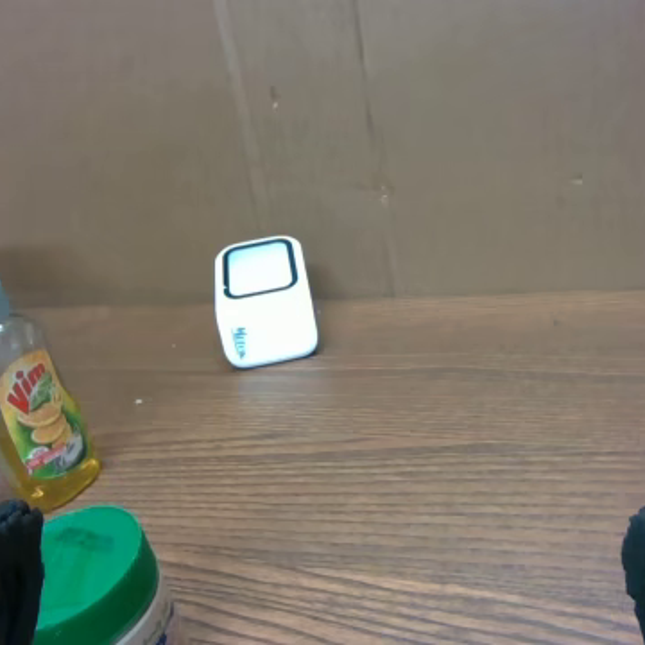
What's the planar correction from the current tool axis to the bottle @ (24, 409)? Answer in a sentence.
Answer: Move the gripper 21.5 centimetres to the left and 14.0 centimetres down.
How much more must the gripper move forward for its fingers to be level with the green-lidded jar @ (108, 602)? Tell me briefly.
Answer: Looks like 8.7 centimetres.
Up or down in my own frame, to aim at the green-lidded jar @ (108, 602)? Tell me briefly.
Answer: In the picture, down.
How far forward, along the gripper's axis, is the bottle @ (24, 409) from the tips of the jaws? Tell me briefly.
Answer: That'd be 24.8 centimetres.
